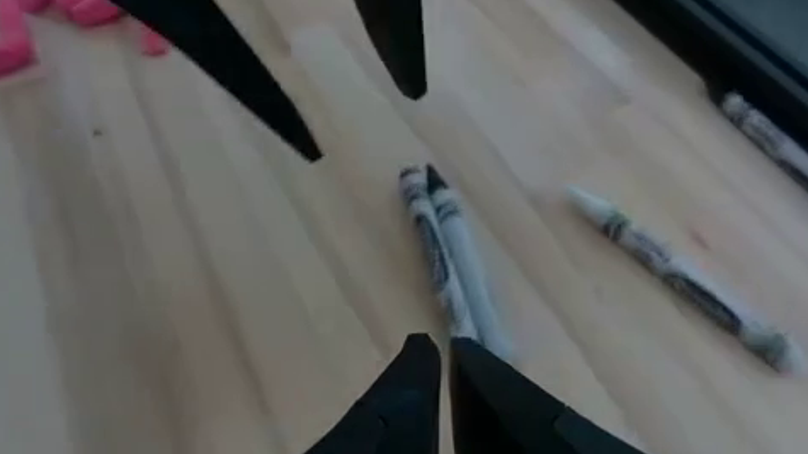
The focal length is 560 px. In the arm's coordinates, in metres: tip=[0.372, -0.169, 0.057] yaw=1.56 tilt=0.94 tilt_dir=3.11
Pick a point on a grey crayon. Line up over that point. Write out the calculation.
Grey crayon: at (761, 337)
Going straight down, the gripper lands at: (426, 440)
Offset right in the image ≈ 0.106 m
Offset up in the image ≈ 0.032 m
Image right, in the arm's axes = (cos(yaw), sin(yaw)) = (cos(1.56), sin(1.56)) = (0.011, 1.000)
Image up, in the arm's axes = (-sin(yaw), cos(yaw)) = (-1.000, 0.011)
Move = offset right · image right + offset up · image up = 0.106 · (0.011, 1.000) + 0.032 · (-1.000, 0.011) = (-0.031, 0.106) m
Goal = tip + move = (0.372, -0.169) + (-0.031, 0.106) = (0.341, -0.063) m
Distance to move = √((-0.031)² + 0.106²) = 0.110 m
Already lined up (within 0.02 m)? 0.110 ≥ 0.02, so no
